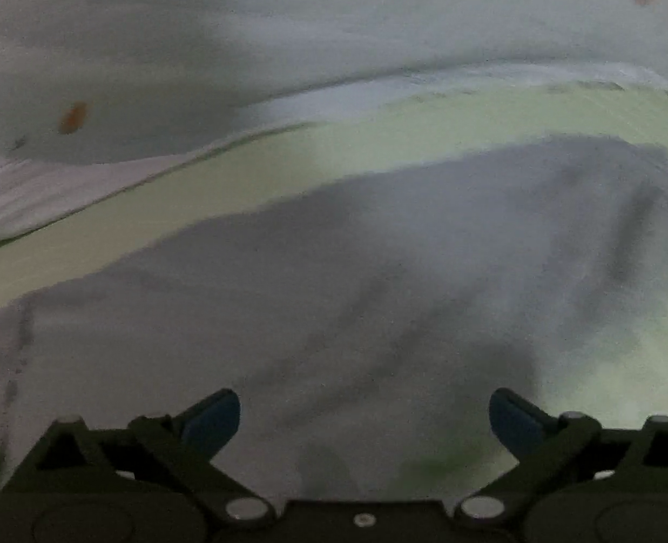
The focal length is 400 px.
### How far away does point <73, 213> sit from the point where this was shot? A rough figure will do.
approximately 423 mm

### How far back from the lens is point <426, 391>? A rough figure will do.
approximately 176 mm

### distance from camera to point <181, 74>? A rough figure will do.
approximately 426 mm

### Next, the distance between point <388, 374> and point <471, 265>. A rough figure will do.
approximately 91 mm

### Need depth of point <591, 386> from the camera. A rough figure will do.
approximately 160 mm

